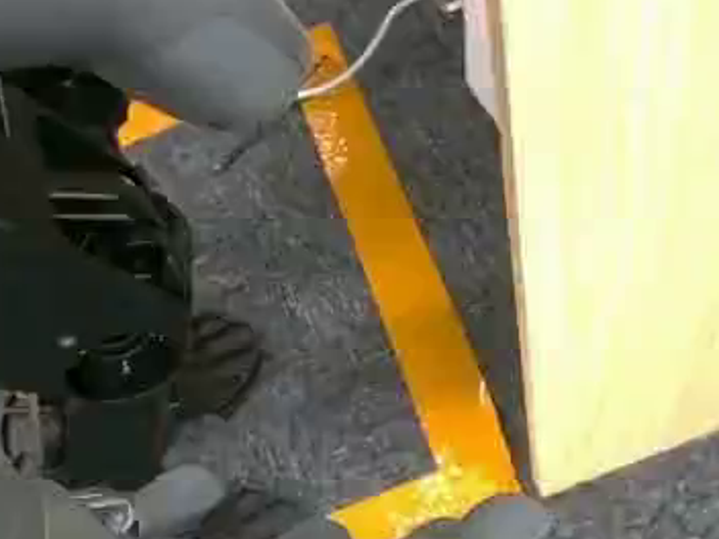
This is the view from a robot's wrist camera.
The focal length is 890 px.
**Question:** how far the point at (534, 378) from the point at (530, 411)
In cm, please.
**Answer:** about 4.9 centimeters

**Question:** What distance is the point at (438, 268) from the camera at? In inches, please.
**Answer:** about 32.6 inches

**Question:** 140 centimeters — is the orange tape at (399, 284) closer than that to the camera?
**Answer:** yep

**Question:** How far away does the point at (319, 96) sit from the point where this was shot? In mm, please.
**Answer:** about 968 millimeters

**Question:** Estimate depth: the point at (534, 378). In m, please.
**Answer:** about 0.511 meters

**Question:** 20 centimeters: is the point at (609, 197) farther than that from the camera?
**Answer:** yep

